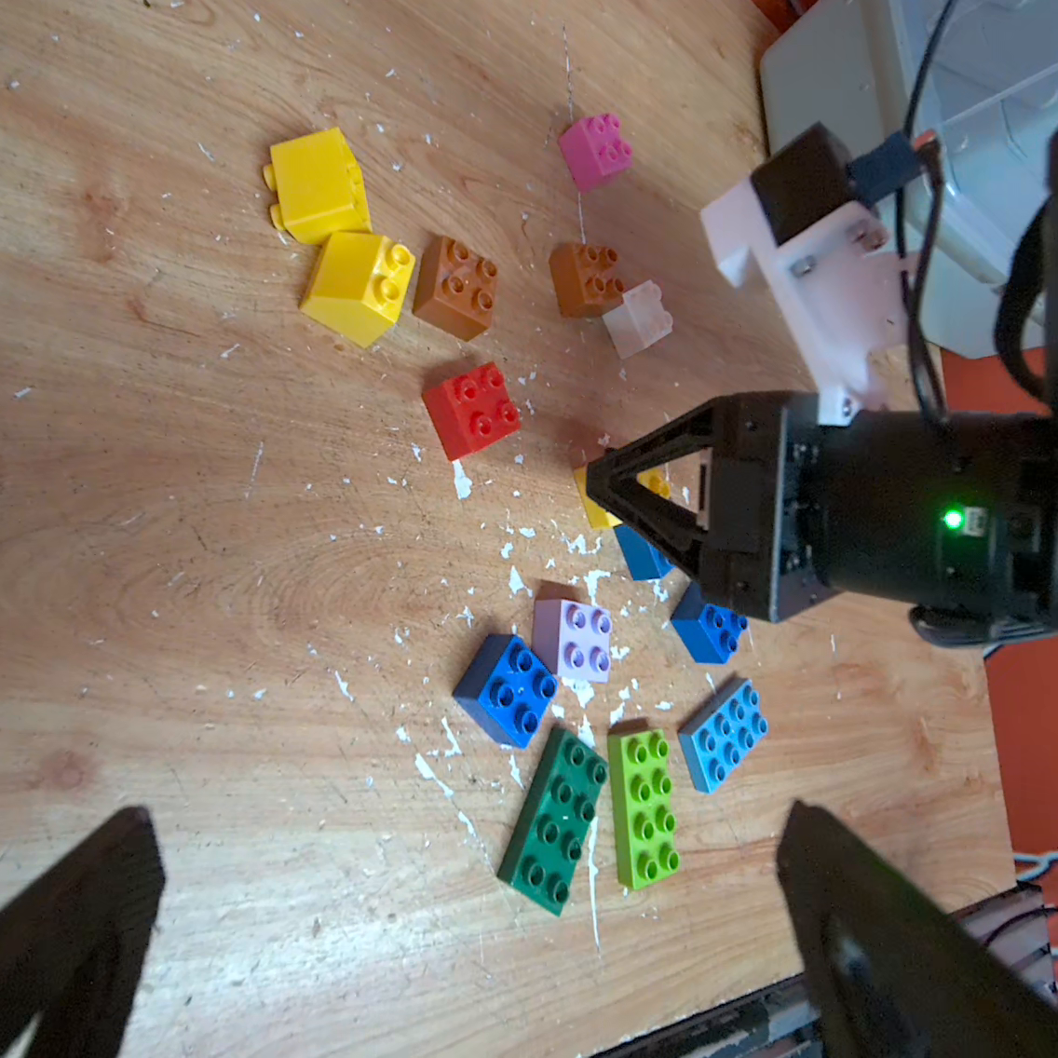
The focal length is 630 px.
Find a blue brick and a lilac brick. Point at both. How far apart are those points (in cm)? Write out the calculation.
Blue brick: at (507, 687), depth ~ 25.7 cm
Lilac brick: at (569, 625), depth ~ 28.5 cm
Offset across the image ~ 3.5 cm
Depth offset = 28.5 - 25.7 = 2.8 cm
Distance = sqrt(offset across the image**2 + depth offset**2) = sqrt(3.5**2 + 2.8**2) = 4.5 cm
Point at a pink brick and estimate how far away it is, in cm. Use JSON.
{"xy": [594, 147], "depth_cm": 35.8}
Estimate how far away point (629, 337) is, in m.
0.36
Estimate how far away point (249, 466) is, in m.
0.23
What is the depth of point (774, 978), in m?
0.35
